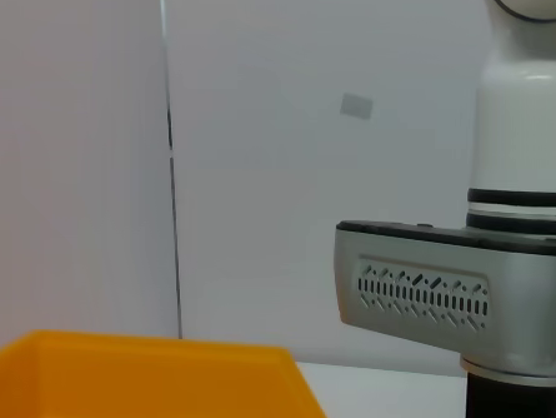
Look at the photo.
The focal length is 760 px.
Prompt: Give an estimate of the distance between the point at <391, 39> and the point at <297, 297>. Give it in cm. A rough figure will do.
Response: ~27cm

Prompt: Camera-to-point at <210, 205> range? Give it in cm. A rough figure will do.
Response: ~78cm

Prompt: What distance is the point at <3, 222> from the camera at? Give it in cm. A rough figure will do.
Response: ~56cm

